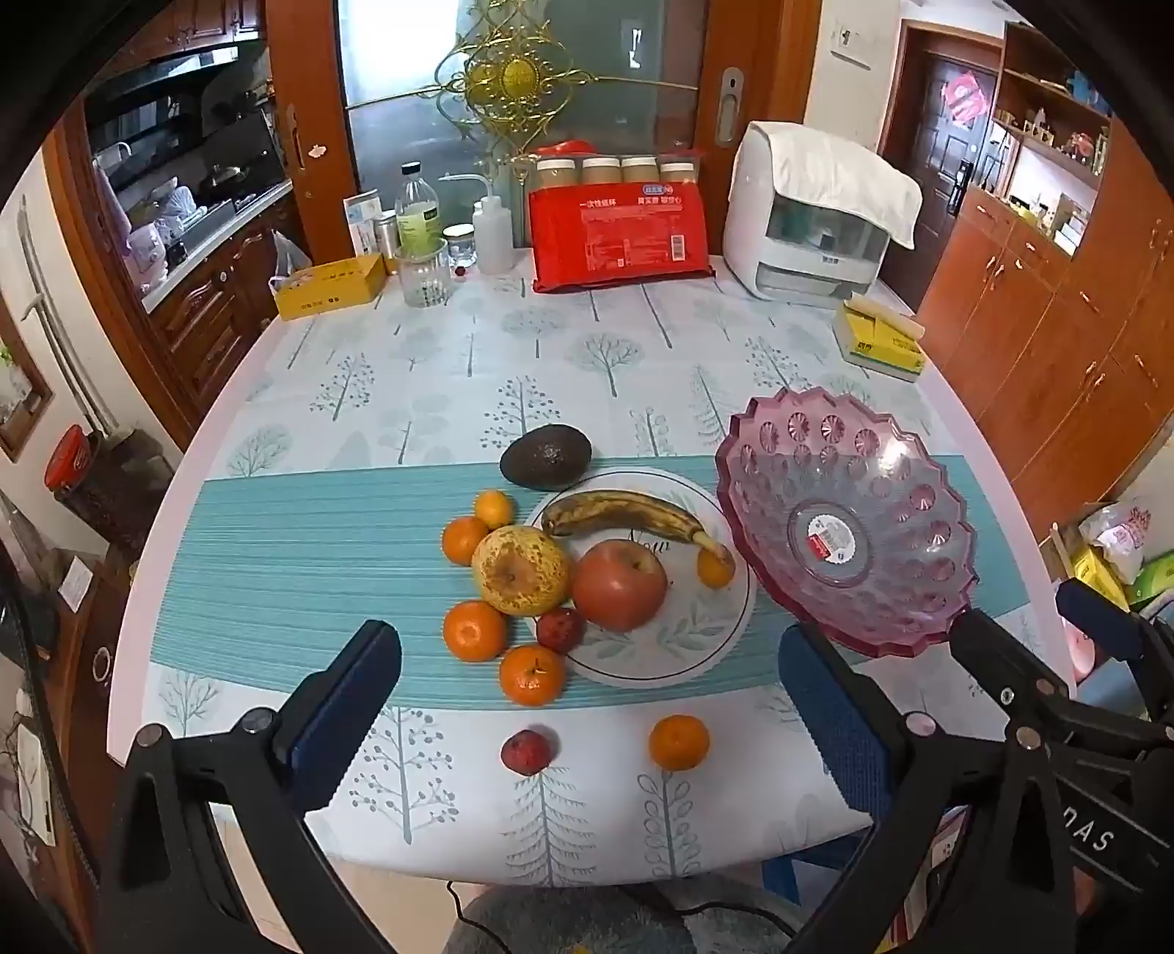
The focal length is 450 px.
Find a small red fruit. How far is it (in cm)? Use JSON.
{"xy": [527, 753], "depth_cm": 25.6}
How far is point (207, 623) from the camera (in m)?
0.309
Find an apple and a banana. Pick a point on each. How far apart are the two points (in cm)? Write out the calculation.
Apple: pixel (621, 584), depth ≈ 30.6 cm
Banana: pixel (588, 511), depth ≈ 34.6 cm
Difference in the image plane ≈ 5.4 cm
Depth difference = 34.6 − 30.6 = 4.0 cm
Total distance = √(difference in the image plane² + depth difference²) = √(5.4² + 4.0²) = 6.7 cm
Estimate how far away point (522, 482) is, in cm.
39.1
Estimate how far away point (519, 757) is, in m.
0.254
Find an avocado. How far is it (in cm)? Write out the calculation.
Pixel: (548, 459)
Opposite edges: (501, 457), (590, 457)
Apparent size = 590 − 501 = 89 px
Actual size ≈ 7.8 cm
Distance = focal length × actual size ÷ apparent size = 450 × 7.8 ÷ 89 = 39.4 cm
